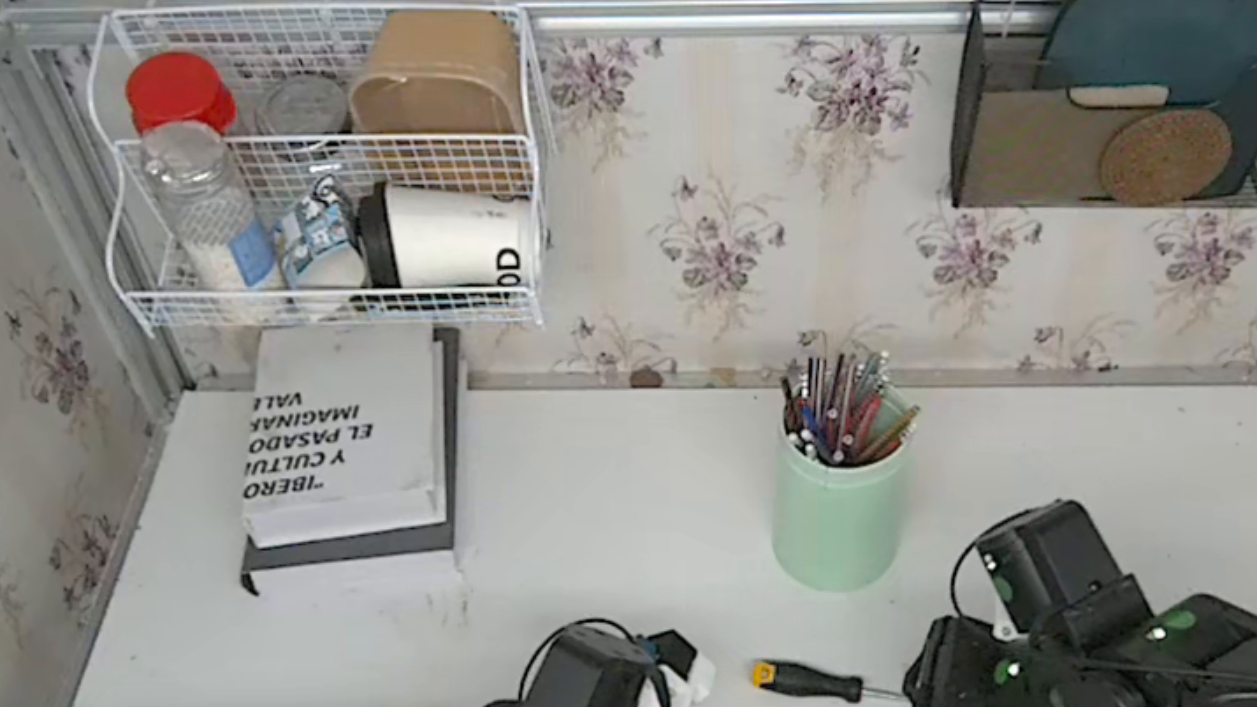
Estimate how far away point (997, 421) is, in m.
1.218
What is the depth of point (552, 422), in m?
1.239
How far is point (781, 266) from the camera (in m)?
1.176
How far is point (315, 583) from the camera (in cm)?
105.8
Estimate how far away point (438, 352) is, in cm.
119.7
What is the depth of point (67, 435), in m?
1.106
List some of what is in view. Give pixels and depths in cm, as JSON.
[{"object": "clear plastic bottle", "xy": [199, 190], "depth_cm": 87.4}, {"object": "grey book underneath", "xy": [375, 544], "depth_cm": 105.9}, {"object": "round cork coaster", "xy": [1164, 157], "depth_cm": 99.2}, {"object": "white wire basket", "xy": [320, 166], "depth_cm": 95.3}, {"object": "teal folder", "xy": [1217, 46], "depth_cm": 96.0}, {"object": "red lidded jar", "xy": [164, 85], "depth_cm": 93.9}]
